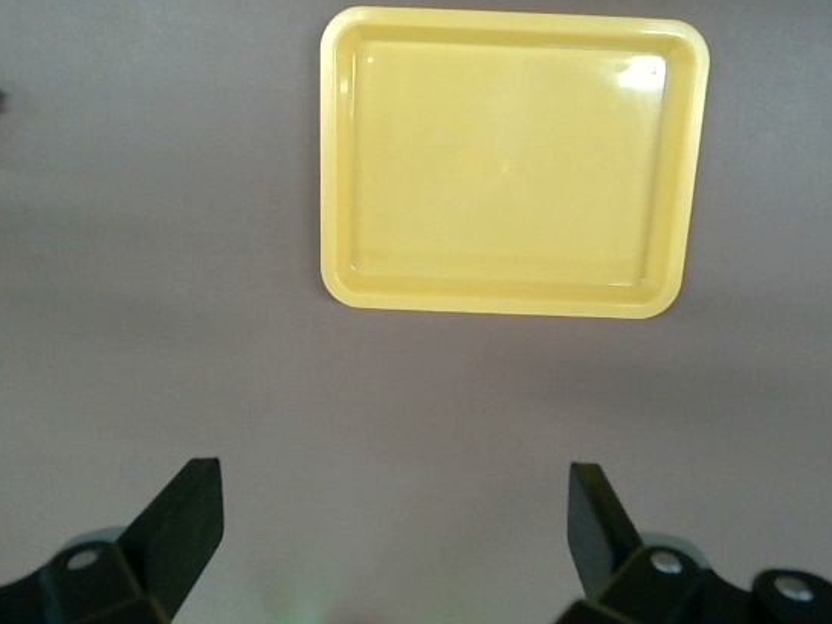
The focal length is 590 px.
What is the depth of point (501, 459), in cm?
61.1
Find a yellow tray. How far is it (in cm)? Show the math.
Location: (513, 20)
Opposite edges: (320, 155), (694, 171)
Size in pixels = √((694 − 320)² + (171 − 155)²) = 374 px
Real size ≈ 33.1 cm
Distance from the camera = focal length × real size / size in pixels = 590 × 33.1 / 374 = 52.2 cm
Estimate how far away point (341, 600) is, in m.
0.650
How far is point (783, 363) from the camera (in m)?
0.585
